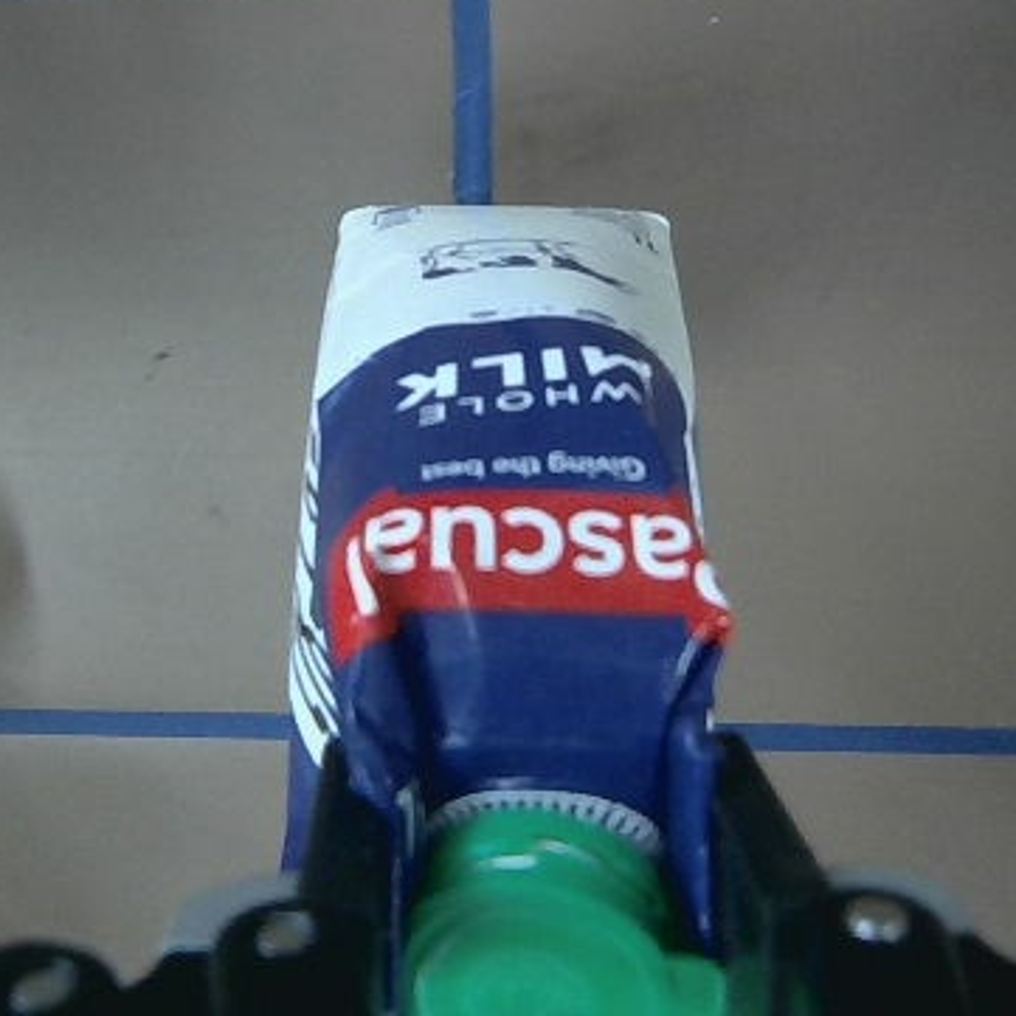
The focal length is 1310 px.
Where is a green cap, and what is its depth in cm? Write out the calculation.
Location: (541, 910)
Edge pixels: (412, 911), (671, 911)
Size in pixels = 671 - 412 = 259 px
Real size: about 2.7 cm
Depth = focal length * real size / size in pixels = 1310 * 2.7 / 259 = 13.7 cm
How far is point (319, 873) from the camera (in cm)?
12.4
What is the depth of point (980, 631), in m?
0.385
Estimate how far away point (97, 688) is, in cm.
42.1
